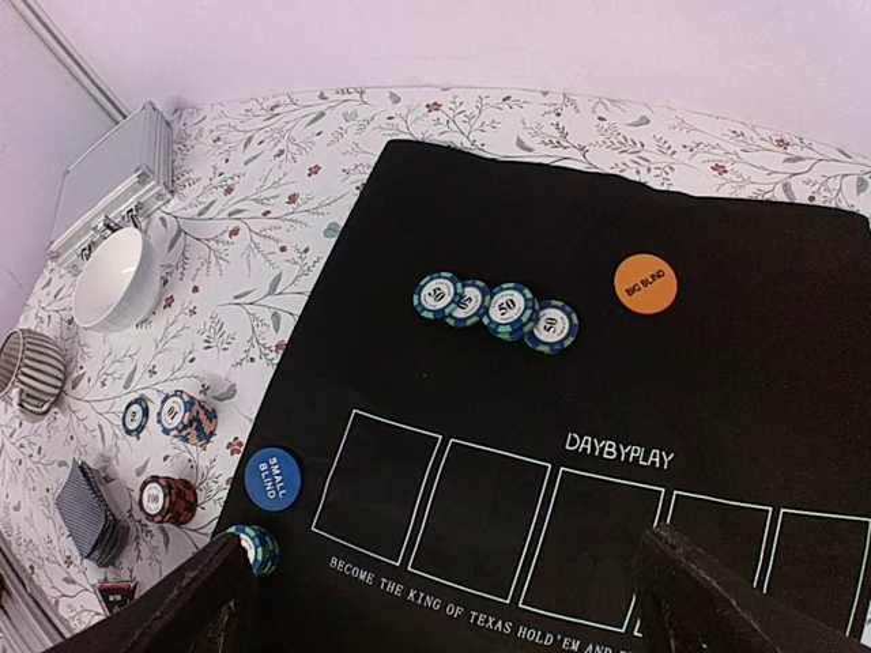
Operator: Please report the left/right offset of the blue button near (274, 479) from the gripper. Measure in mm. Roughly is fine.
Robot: left by 123
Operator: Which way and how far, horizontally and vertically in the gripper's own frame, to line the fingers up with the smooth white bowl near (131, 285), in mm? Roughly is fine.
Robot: left by 296; down by 41
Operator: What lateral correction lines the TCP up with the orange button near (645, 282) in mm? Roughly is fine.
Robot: right by 153
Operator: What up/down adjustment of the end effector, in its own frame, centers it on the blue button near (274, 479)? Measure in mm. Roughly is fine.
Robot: down by 155
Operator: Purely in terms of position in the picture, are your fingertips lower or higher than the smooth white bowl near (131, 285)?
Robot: lower
